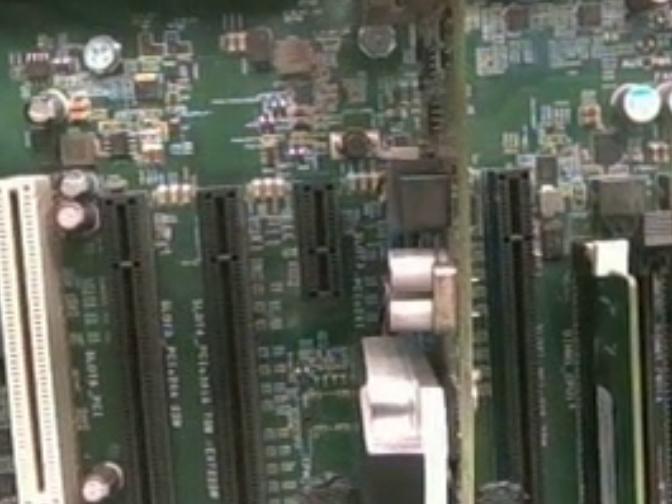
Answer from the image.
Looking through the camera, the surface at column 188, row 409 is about 22.2 cm away.
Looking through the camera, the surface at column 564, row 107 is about 21.7 cm away.
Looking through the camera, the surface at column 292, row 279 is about 22.0 cm away.
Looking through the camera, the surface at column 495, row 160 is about 21.8 cm away.
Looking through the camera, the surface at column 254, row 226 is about 21.8 cm away.
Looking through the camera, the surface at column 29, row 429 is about 21.1 cm away.
